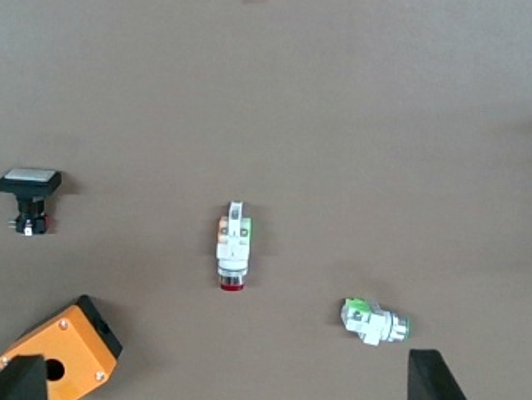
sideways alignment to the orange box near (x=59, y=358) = 18.1 centimeters to the left
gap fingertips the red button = 41.5 centimeters
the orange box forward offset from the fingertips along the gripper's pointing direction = 37.3 centimeters
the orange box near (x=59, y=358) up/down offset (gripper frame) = 17.3 centimeters down
